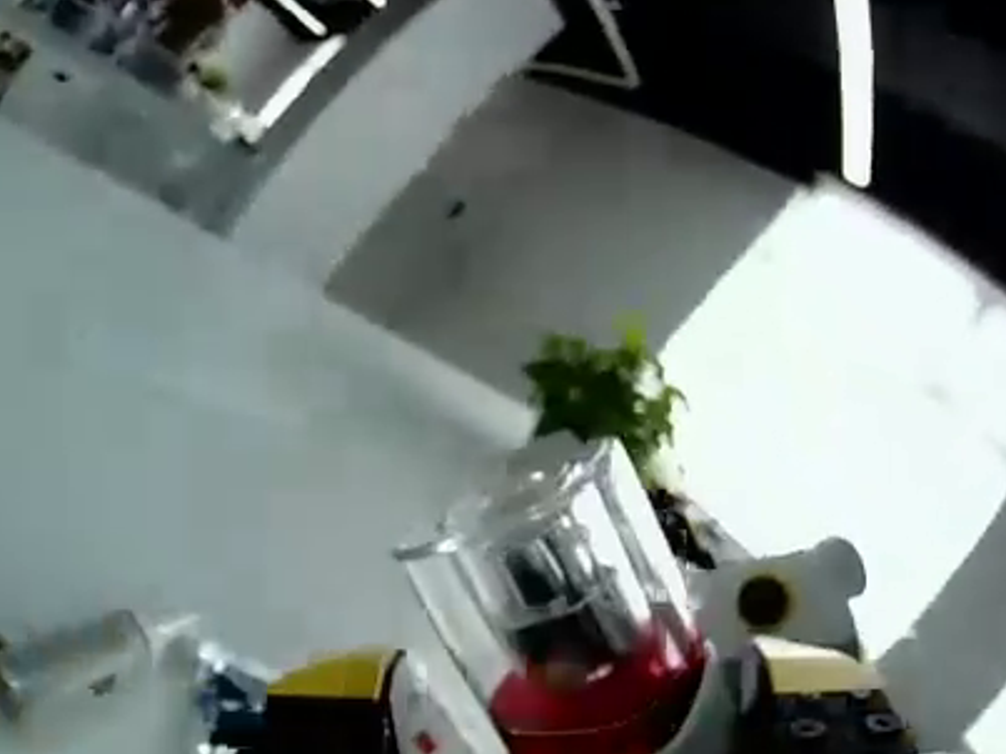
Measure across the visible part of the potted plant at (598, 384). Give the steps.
Physical size ≈ 30.5 cm
Edges: (533, 354), (673, 420)
Size in the image = √((673 - 533)² + (420 - 354)²) = 155 px
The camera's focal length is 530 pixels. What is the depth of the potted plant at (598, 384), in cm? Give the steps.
Distance from the camera = focal length × physical size / size in the image = 530 × 30.5 / 155 = 104.3 cm
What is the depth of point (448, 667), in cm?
37.2
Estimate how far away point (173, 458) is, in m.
0.319
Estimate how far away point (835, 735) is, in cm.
6.8
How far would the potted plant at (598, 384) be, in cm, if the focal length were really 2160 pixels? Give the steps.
Distance from the camera = focal length × physical size / size in the image = 2160 × 30.5 / 155 = 425.0 cm
